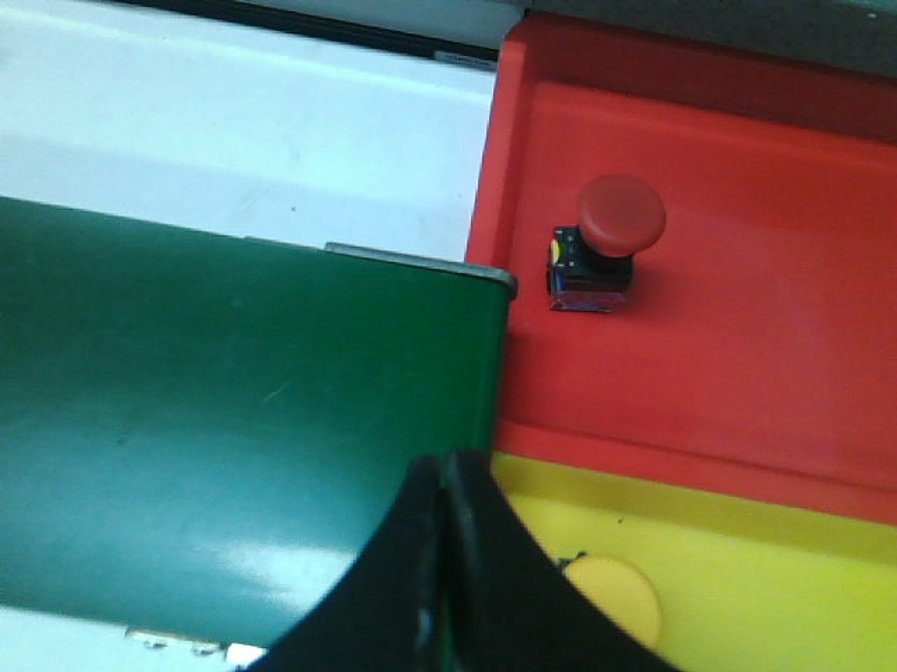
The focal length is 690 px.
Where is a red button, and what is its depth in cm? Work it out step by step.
Location: (604, 249)
Endpoints: (578, 215), (666, 215)
Apparent span = 666 − 578 = 88 px
Real span ≈ 3.7 cm
Depth = focal length × real span ÷ apparent span = 690 × 3.7 ÷ 88 = 29.0 cm
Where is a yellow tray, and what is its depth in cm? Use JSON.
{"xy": [756, 559], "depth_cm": 31.2}
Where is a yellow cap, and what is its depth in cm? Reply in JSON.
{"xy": [613, 595], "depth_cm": 23.1}
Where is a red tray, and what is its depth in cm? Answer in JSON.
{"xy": [786, 350], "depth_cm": 35.5}
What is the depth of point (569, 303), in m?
0.343
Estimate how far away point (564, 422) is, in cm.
32.8
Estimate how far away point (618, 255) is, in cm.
29.1
